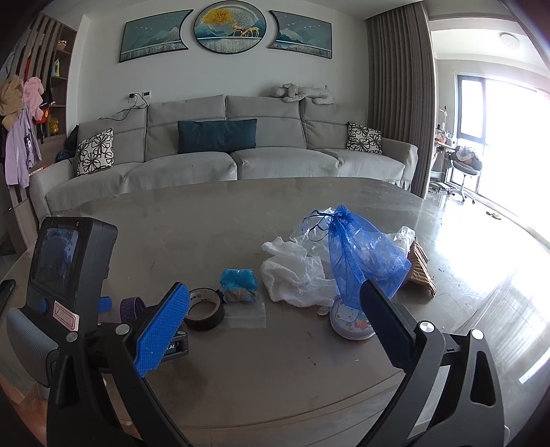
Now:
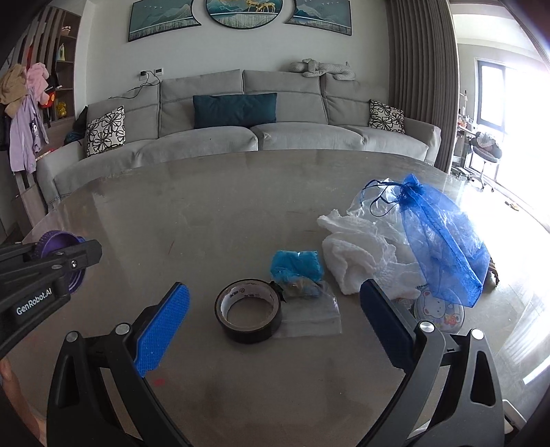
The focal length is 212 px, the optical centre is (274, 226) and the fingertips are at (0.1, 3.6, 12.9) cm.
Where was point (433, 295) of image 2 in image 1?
[346, 304]
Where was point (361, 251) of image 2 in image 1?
[284, 269]
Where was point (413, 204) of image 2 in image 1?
[338, 231]
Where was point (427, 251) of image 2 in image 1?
[344, 269]
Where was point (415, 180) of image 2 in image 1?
[345, 209]
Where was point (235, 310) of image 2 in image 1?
[193, 309]
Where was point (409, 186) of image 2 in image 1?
[338, 216]
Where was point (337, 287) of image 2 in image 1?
[268, 296]
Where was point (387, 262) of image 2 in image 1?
[312, 278]
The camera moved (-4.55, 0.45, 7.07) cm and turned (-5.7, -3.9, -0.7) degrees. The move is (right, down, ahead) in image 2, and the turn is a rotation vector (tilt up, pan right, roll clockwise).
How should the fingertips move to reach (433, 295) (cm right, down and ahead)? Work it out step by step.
In image 1: (346, 304)
Lens distortion: too large to triangulate
Estimated depth ≈ 12.9 cm
Right of the camera ≈ 12.9 cm
Down from the camera ≈ 5.6 cm
Offset = (right, down, depth) - fingertips = (12.9, 5.6, 12.9) - (0.1, 3.6, 12.9) = (12.8, 2.0, 0.0) cm
Between the fingers? no
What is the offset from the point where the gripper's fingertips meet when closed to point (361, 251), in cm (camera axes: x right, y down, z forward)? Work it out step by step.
In image 1: (284, 269)
Lens distortion: too large to triangulate
Estimated depth ≈ 16.7 cm
Right of the camera ≈ 7.3 cm
Down from the camera ≈ 2.1 cm
Offset = (right, down, depth) - fingertips = (7.3, 2.1, 16.7) - (0.1, 3.6, 12.9) = (7.2, -1.5, 3.8) cm
Between the fingers? no
